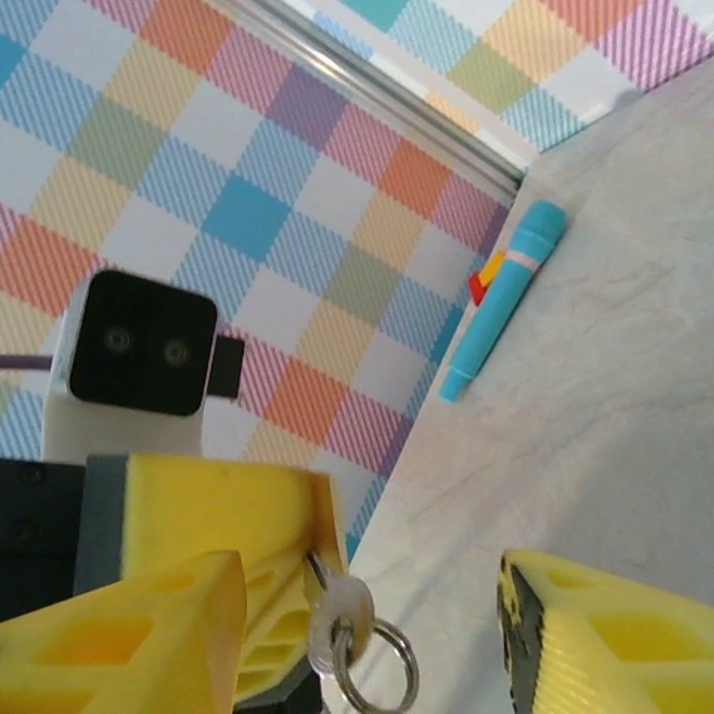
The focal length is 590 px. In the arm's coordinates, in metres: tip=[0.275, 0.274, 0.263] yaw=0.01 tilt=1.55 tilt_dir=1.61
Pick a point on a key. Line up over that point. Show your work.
Key: pixel (335, 618)
Where the gripper would land: right of the image
Offset right in the image: about -0.009 m
Offset up in the image: about -0.002 m
Image right, in the arm's axes = (cos(yaw), sin(yaw)) = (cos(0.01), sin(0.01)) = (1.000, 0.010)
Image up, in the arm's axes = (-sin(yaw), cos(yaw)) = (-0.010, 1.000)
Move = offset right * image right + offset up * image up = -0.009 * (1.000, 0.010) + (-0.002) * (-0.010, 1.000) = (-0.009, -0.002) m
Target = tip + move = (0.275, 0.274) + (-0.009, -0.002) = (0.266, 0.272) m
Length of the move = sqrt((-0.009)^2 + (-0.002)^2) = 0.009 m
Already lined up (within 0.02 m)? 0.009 < 0.02, so yes
